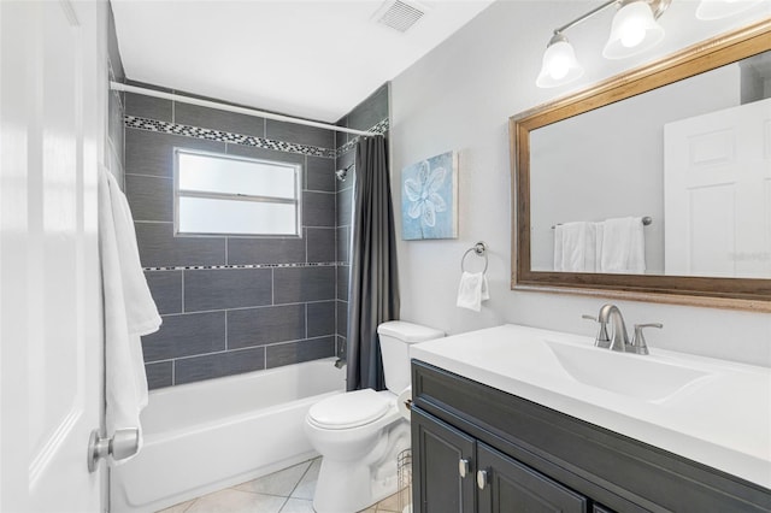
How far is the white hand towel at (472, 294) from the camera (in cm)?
168.8
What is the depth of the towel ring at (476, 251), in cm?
172.6
